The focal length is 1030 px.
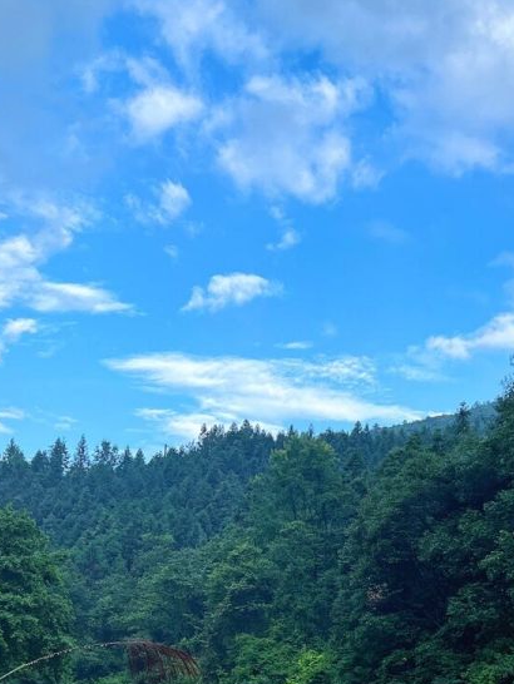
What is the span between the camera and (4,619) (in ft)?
155

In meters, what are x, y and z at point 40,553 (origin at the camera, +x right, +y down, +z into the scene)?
(-11.10, 10.88, 52.00)

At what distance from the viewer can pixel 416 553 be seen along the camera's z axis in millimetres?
44760

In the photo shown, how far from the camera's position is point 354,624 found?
153 ft

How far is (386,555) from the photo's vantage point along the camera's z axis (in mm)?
45174

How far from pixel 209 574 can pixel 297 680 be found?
19758mm

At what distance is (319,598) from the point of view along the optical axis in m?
62.3

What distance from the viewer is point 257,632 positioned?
212ft

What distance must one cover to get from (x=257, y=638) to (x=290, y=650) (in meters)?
3.51

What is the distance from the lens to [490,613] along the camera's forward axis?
1513 inches

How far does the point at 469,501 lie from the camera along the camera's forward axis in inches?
1735

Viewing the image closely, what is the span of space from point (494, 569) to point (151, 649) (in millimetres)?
35439

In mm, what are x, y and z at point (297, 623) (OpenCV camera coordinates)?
(2510, 17374, 61582)

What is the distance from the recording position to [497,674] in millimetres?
35050

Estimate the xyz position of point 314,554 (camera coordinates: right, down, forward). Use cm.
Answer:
(380, 1419, 6710)

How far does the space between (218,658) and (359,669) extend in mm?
19421
